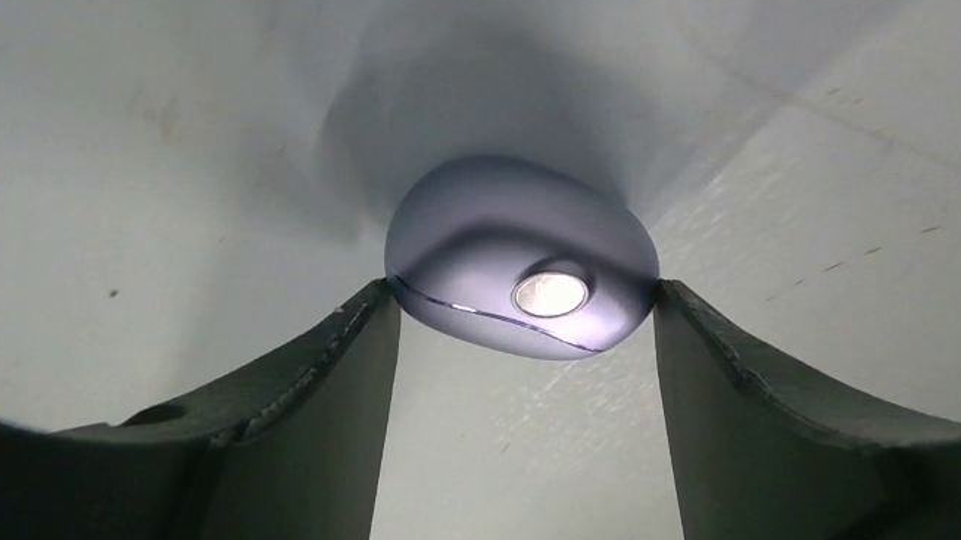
Fingertips to the purple charging case at (521, 262): how far, in centimetres? Just the number. Answer: 1.7
